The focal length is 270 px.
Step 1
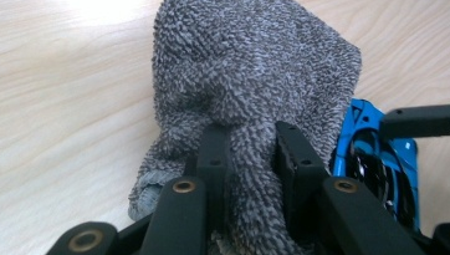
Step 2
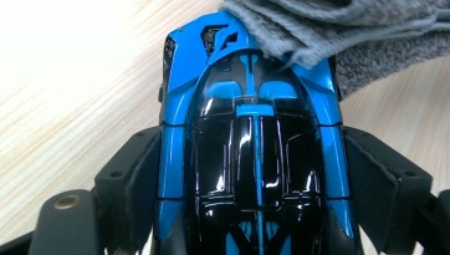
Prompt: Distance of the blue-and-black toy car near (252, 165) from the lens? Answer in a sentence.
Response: The camera's distance to the blue-and-black toy car near (252, 165) comes out to 3.1 inches.

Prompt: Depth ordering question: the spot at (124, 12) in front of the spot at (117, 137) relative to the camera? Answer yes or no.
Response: No.

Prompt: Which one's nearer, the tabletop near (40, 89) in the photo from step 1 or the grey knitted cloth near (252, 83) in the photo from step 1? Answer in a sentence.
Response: For the tabletop near (40, 89) in the photo from step 1 versus the grey knitted cloth near (252, 83) in the photo from step 1, closer to the camera is the grey knitted cloth.

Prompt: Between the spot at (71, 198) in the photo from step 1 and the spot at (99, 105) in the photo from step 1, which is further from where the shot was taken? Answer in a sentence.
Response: Ranking the spot at (99, 105) in the photo from step 1 and the spot at (71, 198) in the photo from step 1 by depth, the farther comes out as the spot at (99, 105) in the photo from step 1.

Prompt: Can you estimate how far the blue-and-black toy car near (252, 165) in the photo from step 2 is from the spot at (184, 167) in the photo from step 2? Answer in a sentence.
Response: In the real scene, the spot at (184, 167) in the photo from step 2 and the blue-and-black toy car near (252, 165) in the photo from step 2 are separated by 0.8 inches, point to point.

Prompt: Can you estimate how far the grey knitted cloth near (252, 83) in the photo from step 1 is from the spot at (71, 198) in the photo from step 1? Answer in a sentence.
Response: A string stretched from the spot at (71, 198) in the photo from step 1 to the grey knitted cloth near (252, 83) in the photo from step 1 would measure 4.3 inches.

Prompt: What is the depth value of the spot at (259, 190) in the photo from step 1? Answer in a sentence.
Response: The scene depth at the spot at (259, 190) in the photo from step 1 is 2.9 inches.

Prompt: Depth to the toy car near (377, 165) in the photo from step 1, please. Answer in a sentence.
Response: The toy car near (377, 165) in the photo from step 1 has a depth from the camera of 6.1 inches.

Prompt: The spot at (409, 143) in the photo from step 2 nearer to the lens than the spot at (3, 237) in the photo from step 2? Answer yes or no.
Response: No.

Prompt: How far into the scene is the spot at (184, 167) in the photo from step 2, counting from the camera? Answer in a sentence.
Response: The depth of the spot at (184, 167) in the photo from step 2 is 3.3 inches.

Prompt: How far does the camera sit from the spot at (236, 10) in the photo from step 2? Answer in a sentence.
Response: The spot at (236, 10) in the photo from step 2 appears at a camera distance of 4.0 inches.

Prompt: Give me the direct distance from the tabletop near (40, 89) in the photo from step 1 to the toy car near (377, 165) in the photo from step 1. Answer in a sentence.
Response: A straight line from the tabletop near (40, 89) in the photo from step 1 to the toy car near (377, 165) in the photo from step 1 would be 7.8 inches long.

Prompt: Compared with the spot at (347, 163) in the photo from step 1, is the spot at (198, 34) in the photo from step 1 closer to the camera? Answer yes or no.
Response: Yes.

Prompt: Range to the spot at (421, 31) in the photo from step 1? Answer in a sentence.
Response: The spot at (421, 31) in the photo from step 1 lies at roughly 12.4 inches from the camera.

